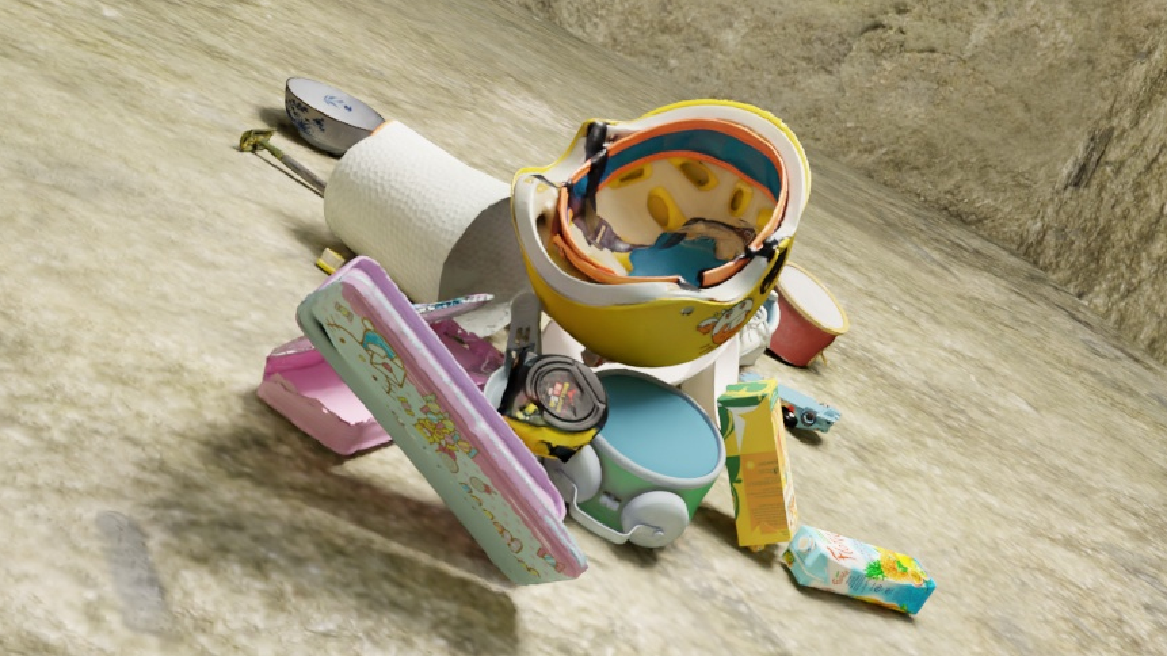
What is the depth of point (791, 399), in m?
1.251
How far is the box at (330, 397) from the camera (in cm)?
86.9
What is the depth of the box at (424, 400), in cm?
72.2
